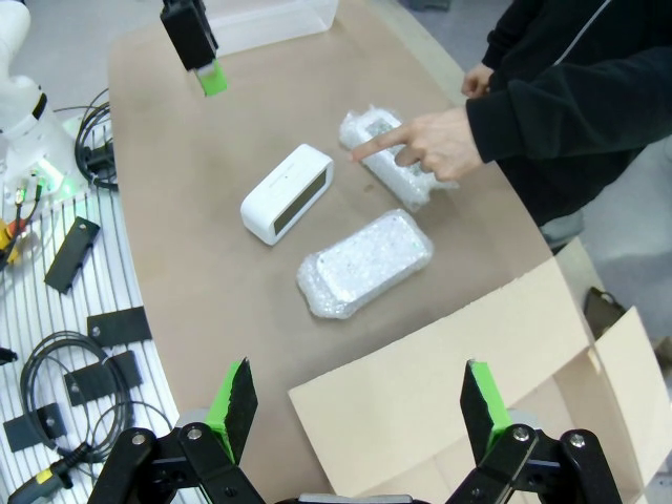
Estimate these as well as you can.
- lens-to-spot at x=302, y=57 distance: 65.3 cm
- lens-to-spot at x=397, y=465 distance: 32.4 cm
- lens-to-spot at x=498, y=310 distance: 37.6 cm
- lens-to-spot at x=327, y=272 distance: 44.8 cm
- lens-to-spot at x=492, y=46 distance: 69.3 cm
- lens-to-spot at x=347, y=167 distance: 56.9 cm
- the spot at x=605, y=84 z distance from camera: 32.7 cm
